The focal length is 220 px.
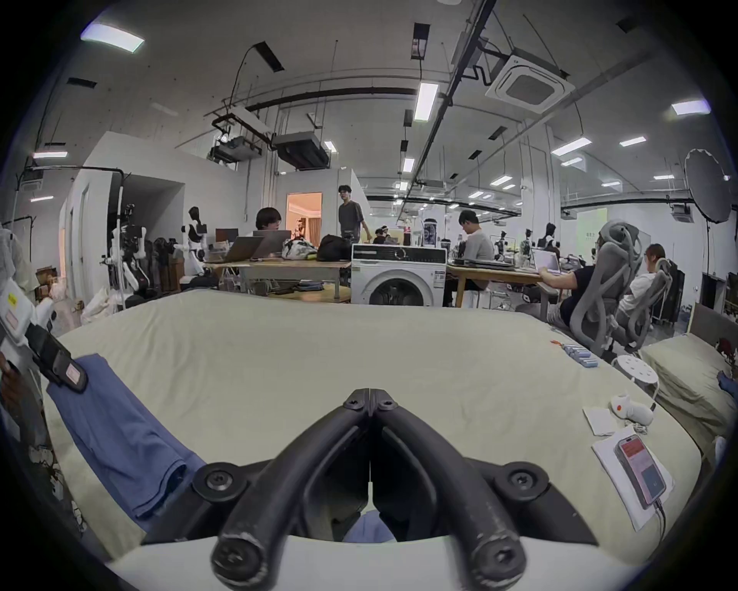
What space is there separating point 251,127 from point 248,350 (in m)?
5.311

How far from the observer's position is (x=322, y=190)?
5814 millimetres

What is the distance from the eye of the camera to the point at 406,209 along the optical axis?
7945mm

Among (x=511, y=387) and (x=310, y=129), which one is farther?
(x=310, y=129)

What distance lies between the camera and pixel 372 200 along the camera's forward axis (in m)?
8.034

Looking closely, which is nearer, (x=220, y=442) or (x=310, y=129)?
(x=220, y=442)

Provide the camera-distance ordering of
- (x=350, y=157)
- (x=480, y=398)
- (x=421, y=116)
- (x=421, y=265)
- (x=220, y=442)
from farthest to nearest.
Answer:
(x=350, y=157)
(x=421, y=116)
(x=421, y=265)
(x=480, y=398)
(x=220, y=442)

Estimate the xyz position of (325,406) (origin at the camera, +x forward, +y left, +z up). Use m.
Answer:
(0.344, 0.075, -0.193)

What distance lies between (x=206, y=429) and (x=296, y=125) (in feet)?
26.366

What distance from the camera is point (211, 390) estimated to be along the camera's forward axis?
33.0cm

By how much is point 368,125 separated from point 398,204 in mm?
3206

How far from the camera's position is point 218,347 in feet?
1.643

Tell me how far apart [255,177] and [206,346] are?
6354 millimetres

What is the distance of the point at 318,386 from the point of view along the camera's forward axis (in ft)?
1.311

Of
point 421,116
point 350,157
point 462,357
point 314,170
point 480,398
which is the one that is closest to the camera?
point 480,398

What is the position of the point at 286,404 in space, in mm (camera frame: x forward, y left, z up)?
(337, 145, -191)

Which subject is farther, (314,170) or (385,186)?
(385,186)

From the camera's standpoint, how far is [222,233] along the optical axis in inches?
168.80

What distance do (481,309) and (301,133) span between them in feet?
17.676

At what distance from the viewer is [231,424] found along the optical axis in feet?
0.869

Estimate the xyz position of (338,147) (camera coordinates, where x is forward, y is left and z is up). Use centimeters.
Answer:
(718.7, 119.5, 575.0)

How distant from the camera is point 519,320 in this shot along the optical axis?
84.2 cm

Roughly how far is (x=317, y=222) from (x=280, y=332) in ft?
20.959
